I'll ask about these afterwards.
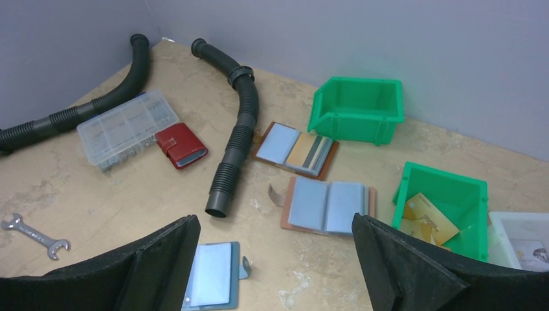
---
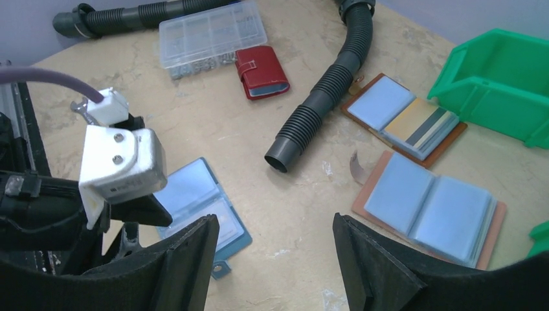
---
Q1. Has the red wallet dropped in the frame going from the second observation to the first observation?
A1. yes

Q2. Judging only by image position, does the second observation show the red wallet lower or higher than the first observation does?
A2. higher

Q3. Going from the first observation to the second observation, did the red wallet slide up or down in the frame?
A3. up

